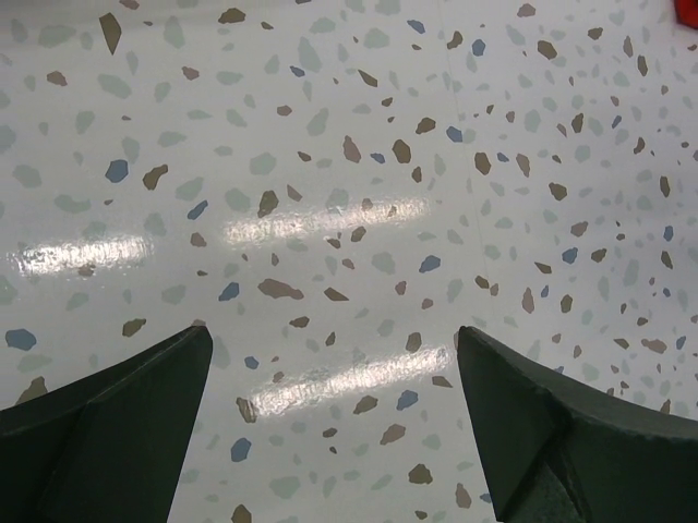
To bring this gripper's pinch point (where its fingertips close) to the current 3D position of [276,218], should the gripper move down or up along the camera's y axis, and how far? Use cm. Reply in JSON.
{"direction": "up", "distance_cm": 5.7}

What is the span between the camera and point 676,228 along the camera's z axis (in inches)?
15.99

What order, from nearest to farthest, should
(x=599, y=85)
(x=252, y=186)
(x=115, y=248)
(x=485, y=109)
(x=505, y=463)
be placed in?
1. (x=505, y=463)
2. (x=115, y=248)
3. (x=252, y=186)
4. (x=485, y=109)
5. (x=599, y=85)

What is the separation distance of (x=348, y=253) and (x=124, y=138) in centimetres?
16.4

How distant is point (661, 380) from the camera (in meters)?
0.387

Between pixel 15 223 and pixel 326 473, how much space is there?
0.251 metres

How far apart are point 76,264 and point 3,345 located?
0.195 ft

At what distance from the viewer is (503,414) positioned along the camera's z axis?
0.104m

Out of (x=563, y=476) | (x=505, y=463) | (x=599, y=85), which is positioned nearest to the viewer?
(x=563, y=476)

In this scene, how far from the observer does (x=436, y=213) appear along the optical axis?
0.331 m

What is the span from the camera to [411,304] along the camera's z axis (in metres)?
0.319

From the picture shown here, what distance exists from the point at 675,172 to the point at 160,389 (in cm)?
48.7

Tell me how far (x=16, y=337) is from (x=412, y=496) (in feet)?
0.914

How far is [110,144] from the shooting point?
267 millimetres

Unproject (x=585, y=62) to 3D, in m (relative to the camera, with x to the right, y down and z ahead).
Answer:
(0.210, -0.186, 0.386)

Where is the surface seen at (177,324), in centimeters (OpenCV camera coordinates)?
(-11.4, 3.8, 27.1)

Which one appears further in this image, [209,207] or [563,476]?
[209,207]

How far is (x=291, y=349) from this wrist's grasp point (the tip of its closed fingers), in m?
0.151

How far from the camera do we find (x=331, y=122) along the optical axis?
31.0cm

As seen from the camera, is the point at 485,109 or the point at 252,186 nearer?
the point at 252,186

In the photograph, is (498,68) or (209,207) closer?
(209,207)

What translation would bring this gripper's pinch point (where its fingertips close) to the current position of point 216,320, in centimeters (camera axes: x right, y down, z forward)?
(-8.3, 1.2, 13.0)

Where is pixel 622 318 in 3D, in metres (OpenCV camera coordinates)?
(0.239, 0.048, 0.378)

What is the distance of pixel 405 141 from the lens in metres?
0.327

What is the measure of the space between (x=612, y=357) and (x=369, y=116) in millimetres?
296

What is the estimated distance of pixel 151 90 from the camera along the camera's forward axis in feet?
0.904

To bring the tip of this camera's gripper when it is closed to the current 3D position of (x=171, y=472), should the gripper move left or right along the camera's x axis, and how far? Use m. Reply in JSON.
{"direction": "left", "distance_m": 0.042}
